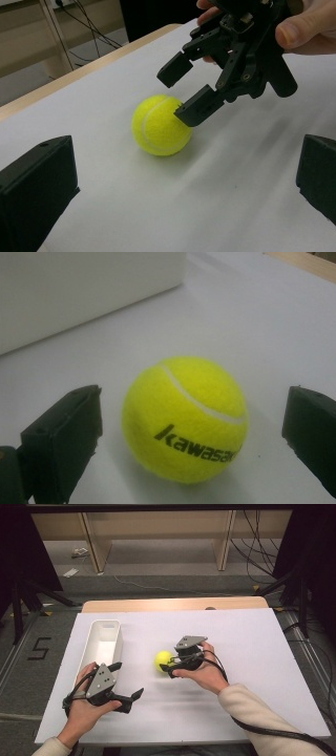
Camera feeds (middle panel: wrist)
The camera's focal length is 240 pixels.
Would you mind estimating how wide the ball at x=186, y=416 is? Around 6.0 cm.
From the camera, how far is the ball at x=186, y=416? Around 9.9 cm.
